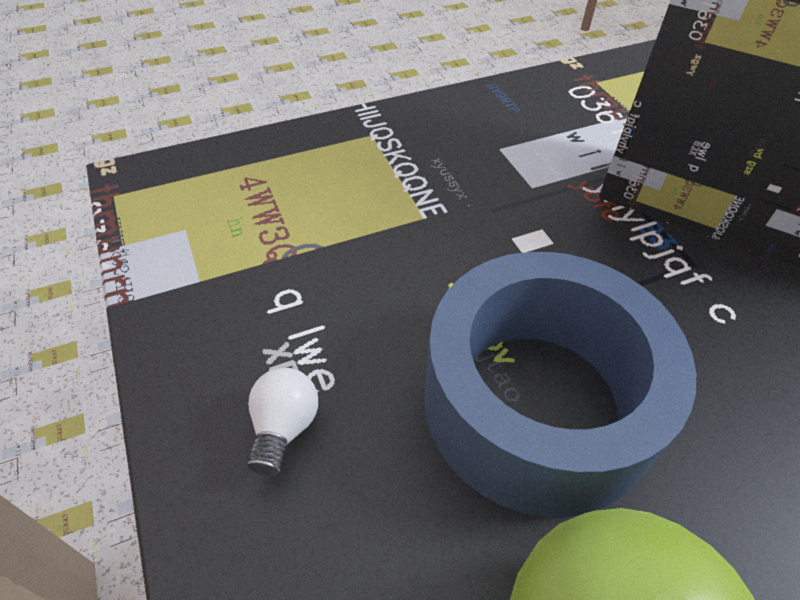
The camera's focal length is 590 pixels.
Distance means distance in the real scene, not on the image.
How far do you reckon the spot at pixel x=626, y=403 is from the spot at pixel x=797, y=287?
About 147 mm apart.
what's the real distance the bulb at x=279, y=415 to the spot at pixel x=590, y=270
Estimated: 155 mm.
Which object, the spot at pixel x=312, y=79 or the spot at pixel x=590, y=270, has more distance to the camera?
Farther: the spot at pixel x=312, y=79
